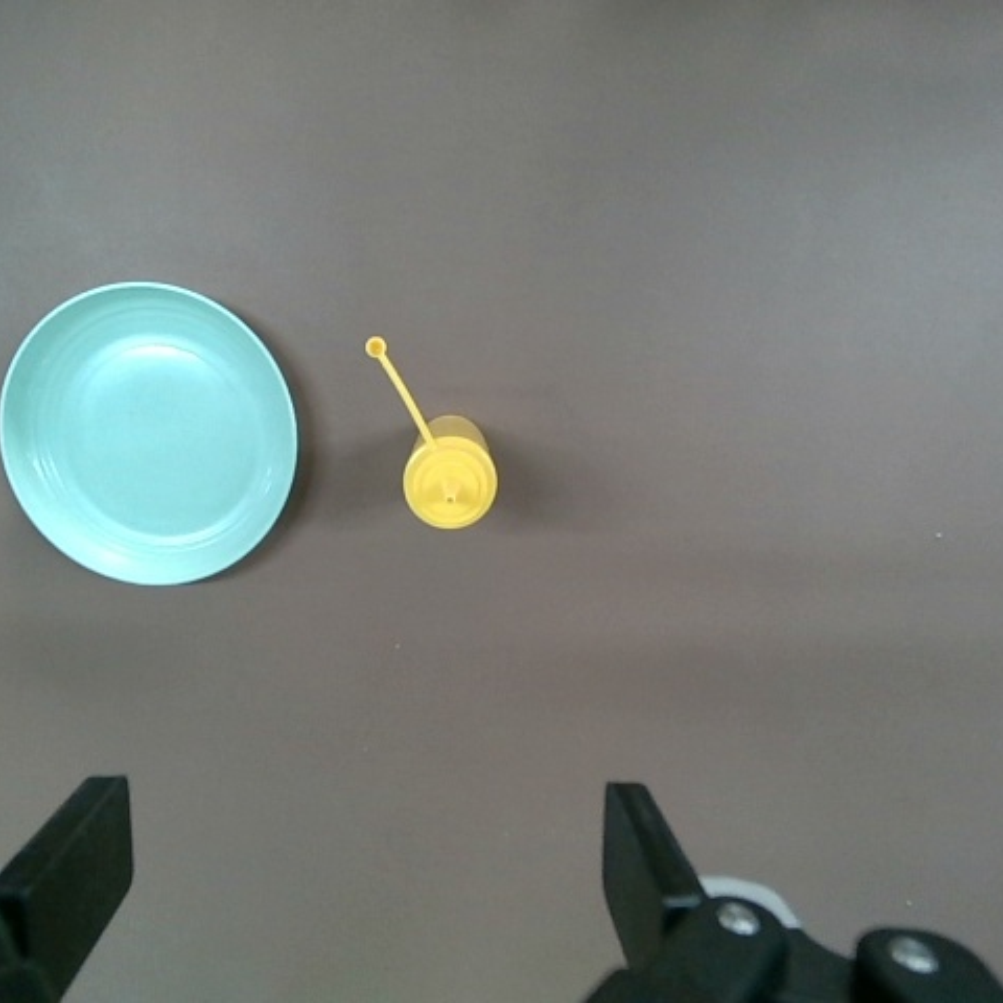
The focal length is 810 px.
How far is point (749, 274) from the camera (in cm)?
52.4
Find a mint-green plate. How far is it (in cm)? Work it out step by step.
Location: (145, 406)
Edges: (147, 283), (147, 584)
Size in the image = 584 - 283 = 301 px
True size: about 20.0 cm
Distance from the camera = focal length * true size / size in the image = 810 * 20.0 / 301 = 53.8 cm
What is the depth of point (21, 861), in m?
0.119
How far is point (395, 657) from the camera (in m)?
0.578
